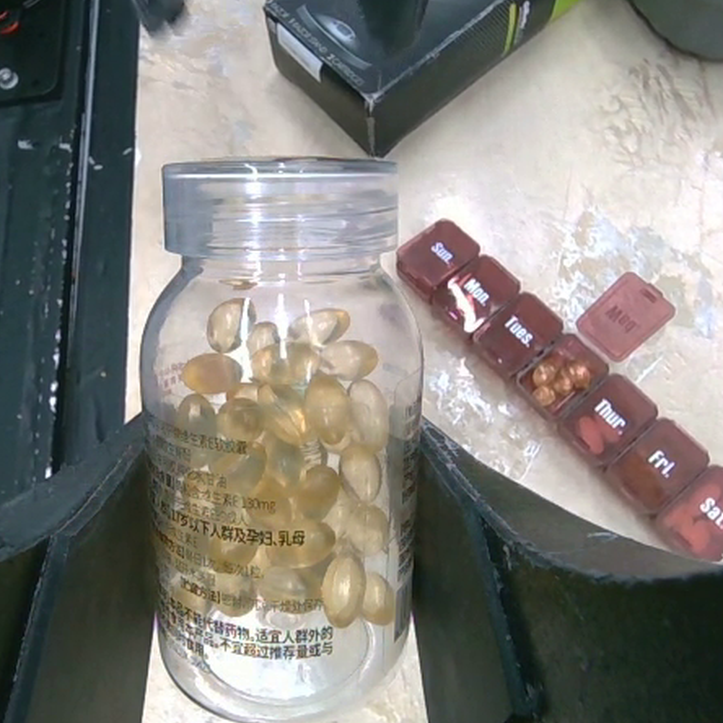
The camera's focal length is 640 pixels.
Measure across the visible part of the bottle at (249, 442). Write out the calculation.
Real span ≈ 4.7 cm
Edge pixels: (148, 442), (417, 442)
Span in pixels = 417 - 148 = 269 px
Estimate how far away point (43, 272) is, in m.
0.391
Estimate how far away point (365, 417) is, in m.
0.104
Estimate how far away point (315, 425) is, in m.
0.101
